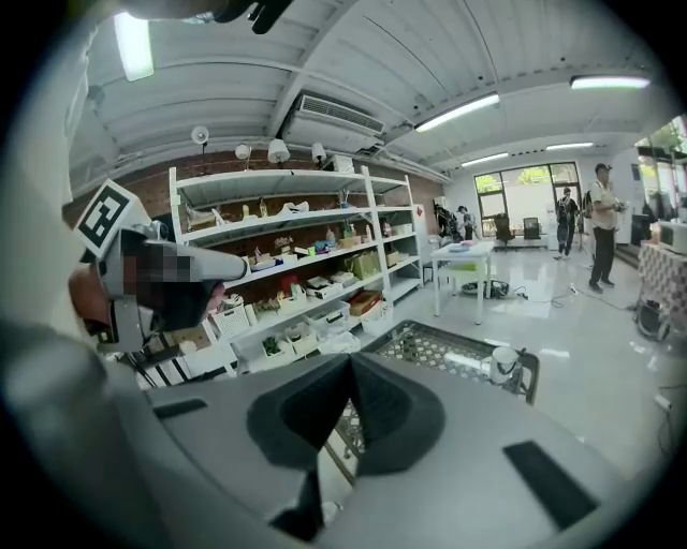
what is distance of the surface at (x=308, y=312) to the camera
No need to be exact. Close to 165 centimetres.
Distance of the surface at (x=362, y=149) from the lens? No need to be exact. 248 centimetres.
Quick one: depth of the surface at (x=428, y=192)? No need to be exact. 439 centimetres from the camera.
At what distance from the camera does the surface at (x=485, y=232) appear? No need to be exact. Looks like 448 centimetres.
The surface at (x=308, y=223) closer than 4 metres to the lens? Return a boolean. true
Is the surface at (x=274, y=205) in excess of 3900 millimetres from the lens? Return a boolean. false
